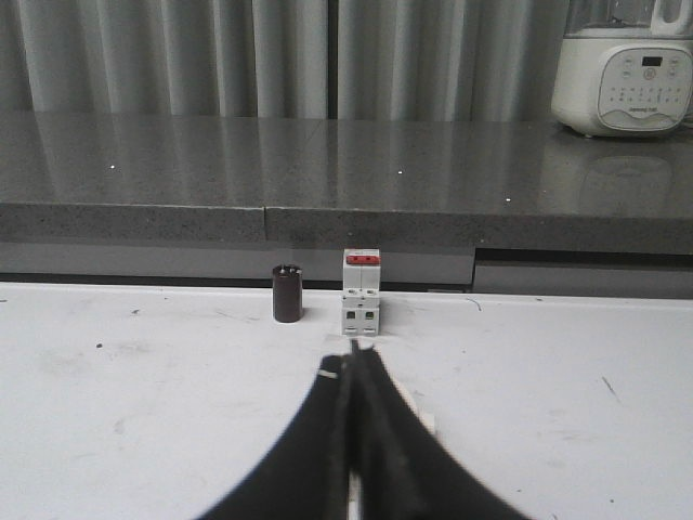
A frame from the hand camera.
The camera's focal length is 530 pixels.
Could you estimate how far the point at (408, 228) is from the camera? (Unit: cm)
57.2 cm
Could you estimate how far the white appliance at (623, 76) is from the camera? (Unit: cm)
84.1 cm
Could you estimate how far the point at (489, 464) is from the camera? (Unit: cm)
36.1 cm
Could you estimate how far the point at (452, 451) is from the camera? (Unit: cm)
37.2 cm
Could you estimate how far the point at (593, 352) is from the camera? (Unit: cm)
48.7 cm
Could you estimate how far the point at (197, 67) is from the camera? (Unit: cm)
115.7 cm
